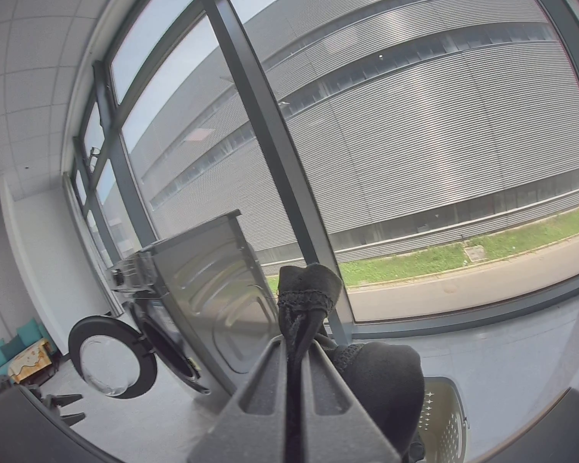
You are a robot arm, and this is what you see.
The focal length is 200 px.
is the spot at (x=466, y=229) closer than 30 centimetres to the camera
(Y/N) N.
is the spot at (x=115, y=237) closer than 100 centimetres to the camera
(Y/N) N.
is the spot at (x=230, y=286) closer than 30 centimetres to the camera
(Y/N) N.
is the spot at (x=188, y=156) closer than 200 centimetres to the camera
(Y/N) Y.
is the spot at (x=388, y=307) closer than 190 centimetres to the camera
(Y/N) Y.
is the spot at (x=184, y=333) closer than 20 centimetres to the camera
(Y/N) N.
